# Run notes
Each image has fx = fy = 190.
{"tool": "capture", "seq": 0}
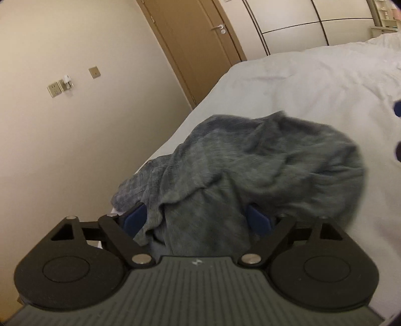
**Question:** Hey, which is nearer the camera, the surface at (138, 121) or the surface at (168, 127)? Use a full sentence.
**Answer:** Between the surface at (138, 121) and the surface at (168, 127), the one closer to the camera is the surface at (138, 121).

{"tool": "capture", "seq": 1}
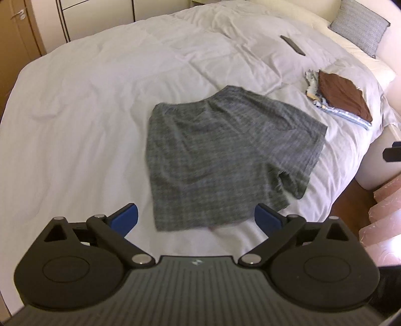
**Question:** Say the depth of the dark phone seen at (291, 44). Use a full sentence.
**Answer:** The dark phone seen at (291, 44) appears at a camera distance of 0.71 m.

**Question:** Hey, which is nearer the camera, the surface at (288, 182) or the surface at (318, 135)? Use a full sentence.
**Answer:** Between the surface at (288, 182) and the surface at (318, 135), the one that comes first in depth is the surface at (288, 182).

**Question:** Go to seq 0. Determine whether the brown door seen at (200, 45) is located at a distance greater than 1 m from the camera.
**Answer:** Yes.

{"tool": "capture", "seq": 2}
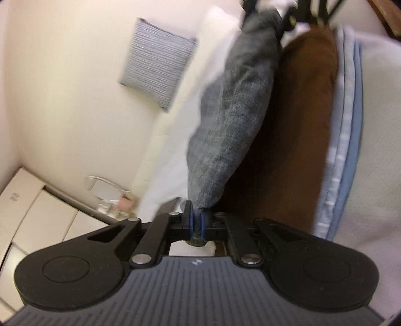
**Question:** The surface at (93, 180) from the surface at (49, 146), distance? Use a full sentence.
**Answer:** The distance of the surface at (93, 180) from the surface at (49, 146) is about 0.64 m.

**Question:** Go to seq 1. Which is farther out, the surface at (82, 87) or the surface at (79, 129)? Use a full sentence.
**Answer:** Of the surface at (82, 87) and the surface at (79, 129), the more distant from the viewpoint is the surface at (82, 87).

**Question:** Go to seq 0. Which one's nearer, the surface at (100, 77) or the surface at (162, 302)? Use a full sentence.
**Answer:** Between the surface at (100, 77) and the surface at (162, 302), the one that comes first in depth is the surface at (162, 302).

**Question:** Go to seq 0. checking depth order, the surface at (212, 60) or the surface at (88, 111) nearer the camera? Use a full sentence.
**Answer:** Of the surface at (212, 60) and the surface at (88, 111), the one in front from the camera's view is the surface at (88, 111).

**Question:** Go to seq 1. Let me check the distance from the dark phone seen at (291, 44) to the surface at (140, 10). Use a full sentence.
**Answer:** Measured point to point, the dark phone seen at (291, 44) and the surface at (140, 10) are 1.70 m apart.

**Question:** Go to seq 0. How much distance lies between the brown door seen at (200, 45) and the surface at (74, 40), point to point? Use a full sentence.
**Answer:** A straight line from the brown door seen at (200, 45) to the surface at (74, 40) would be 1.46 m long.

